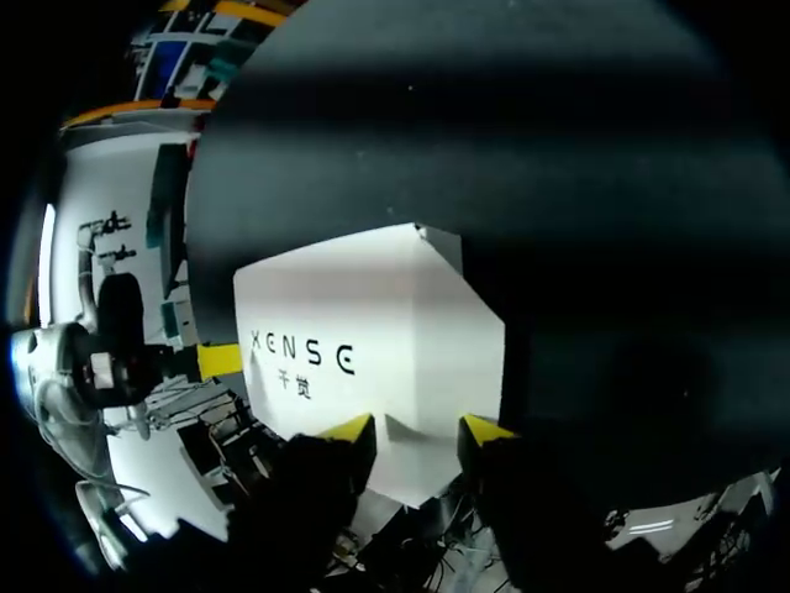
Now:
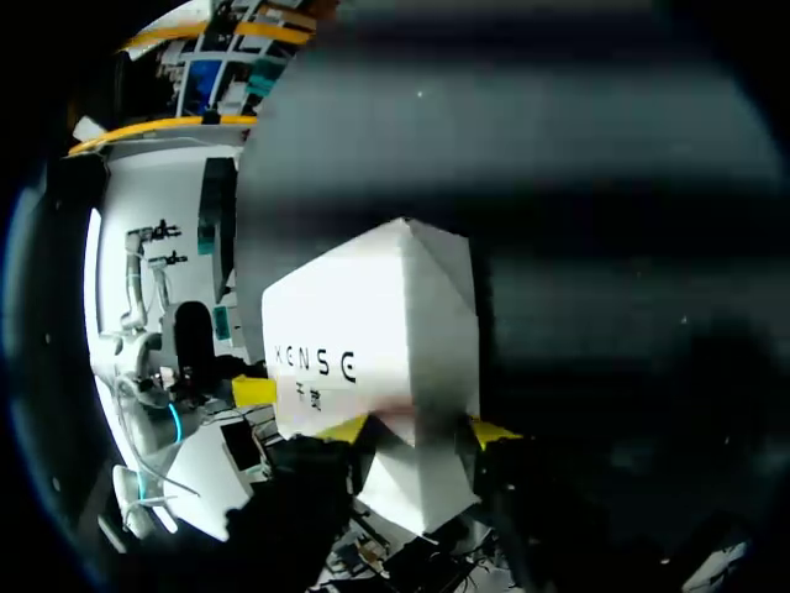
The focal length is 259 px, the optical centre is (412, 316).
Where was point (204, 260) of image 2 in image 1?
[152, 253]
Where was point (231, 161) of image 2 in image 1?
[184, 147]
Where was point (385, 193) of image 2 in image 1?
[371, 179]
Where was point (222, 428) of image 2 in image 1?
[179, 431]
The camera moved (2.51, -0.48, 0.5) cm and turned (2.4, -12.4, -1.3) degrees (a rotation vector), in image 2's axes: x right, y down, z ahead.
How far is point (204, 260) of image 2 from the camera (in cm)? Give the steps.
Same point in image 1: (152, 253)
Lens distortion: too large to triangulate
Estimated depth ≈ 216.6 cm
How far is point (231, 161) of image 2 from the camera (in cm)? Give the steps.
Same point in image 1: (184, 147)
Lens distortion: too large to triangulate
Estimated depth ≈ 95.3 cm
